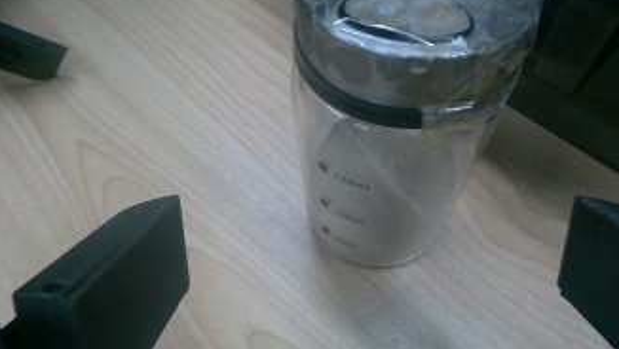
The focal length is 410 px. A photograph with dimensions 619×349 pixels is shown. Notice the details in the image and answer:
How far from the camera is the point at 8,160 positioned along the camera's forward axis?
194 mm

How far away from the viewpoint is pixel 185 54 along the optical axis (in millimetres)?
226

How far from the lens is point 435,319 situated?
0.457 feet

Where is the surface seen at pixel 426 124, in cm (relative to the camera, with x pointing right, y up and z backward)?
(2.4, 1.0, -8.4)

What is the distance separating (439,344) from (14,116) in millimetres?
218

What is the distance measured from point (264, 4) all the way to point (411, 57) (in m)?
0.194

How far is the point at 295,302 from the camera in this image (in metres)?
0.147

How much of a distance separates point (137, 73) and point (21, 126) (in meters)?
0.058

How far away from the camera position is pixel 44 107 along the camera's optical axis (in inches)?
8.33

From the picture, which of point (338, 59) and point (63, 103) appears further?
point (63, 103)

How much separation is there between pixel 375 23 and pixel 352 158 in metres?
0.033

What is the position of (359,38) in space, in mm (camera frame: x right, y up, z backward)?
(9, 25, -75)

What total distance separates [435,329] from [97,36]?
0.230m

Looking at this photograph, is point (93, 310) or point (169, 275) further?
point (169, 275)

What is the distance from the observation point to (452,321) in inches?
5.44

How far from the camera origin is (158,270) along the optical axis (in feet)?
0.245

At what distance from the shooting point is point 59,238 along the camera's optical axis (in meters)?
0.169

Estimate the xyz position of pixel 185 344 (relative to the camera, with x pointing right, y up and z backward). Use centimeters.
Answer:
(-4.2, -5.8, -14.3)

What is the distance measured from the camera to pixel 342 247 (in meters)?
0.143

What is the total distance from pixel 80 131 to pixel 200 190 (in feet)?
0.233

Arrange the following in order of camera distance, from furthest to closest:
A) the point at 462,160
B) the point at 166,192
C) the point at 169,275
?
1. the point at 166,192
2. the point at 462,160
3. the point at 169,275

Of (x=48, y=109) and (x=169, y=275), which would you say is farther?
(x=48, y=109)

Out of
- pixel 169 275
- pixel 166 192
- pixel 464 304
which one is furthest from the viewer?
pixel 166 192
